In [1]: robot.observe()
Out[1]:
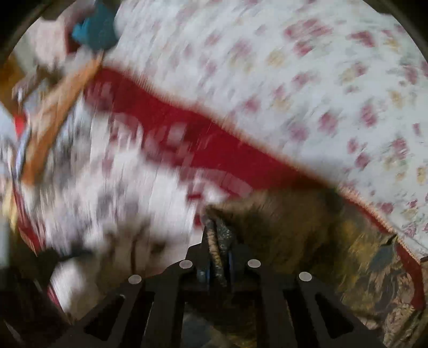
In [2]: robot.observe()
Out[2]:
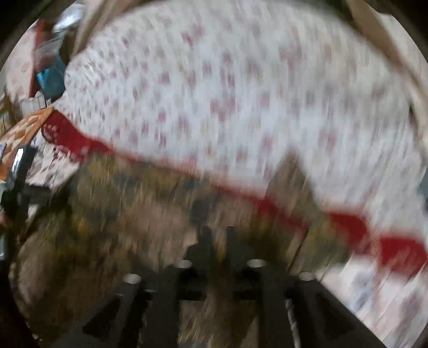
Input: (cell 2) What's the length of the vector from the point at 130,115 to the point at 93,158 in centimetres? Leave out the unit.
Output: 16.6
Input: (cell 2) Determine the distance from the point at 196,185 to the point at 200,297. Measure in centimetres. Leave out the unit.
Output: 29.1
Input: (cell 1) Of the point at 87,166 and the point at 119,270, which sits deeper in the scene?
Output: point at 87,166
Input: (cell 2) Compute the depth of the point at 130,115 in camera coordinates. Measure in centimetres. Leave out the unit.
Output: 38.8
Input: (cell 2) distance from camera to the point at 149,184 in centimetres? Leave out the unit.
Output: 32.2
